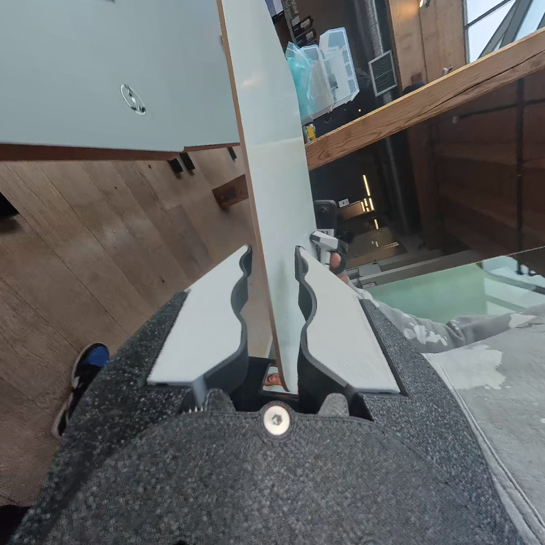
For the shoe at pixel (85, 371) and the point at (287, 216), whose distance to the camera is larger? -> the shoe at pixel (85, 371)
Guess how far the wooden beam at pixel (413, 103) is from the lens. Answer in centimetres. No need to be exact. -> 144 centimetres
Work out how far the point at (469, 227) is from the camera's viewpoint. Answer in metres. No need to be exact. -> 4.87 metres
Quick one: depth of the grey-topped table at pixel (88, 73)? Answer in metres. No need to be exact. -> 0.25 metres
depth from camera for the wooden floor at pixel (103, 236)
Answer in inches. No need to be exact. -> 39 inches
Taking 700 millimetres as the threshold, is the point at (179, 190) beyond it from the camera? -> yes
